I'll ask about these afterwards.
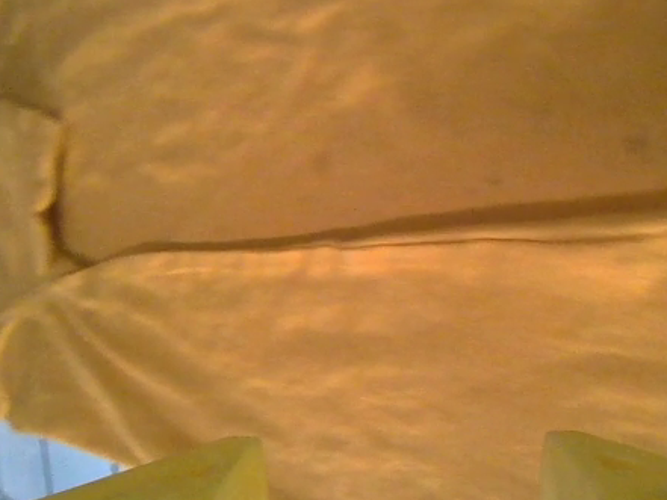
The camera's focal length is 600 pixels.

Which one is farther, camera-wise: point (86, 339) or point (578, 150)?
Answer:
point (86, 339)
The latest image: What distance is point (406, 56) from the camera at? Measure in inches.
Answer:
~6.8 inches
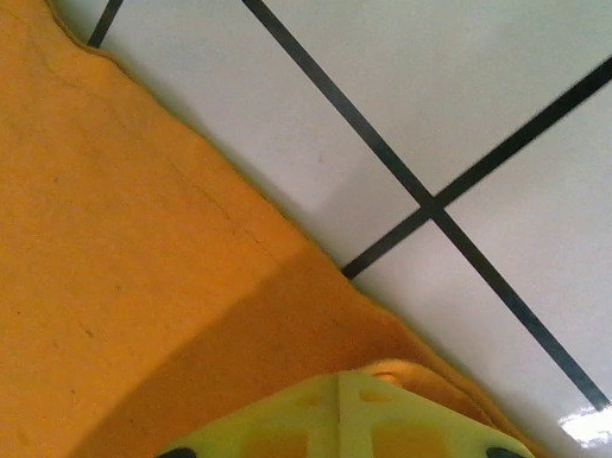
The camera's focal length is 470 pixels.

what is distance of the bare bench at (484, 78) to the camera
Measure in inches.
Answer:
~3.9 inches
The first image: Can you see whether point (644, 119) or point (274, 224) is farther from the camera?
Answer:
point (274, 224)
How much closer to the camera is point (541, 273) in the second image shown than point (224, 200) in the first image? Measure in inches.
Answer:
5.3 inches
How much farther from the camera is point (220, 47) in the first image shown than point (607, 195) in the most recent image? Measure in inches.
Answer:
5.4 inches
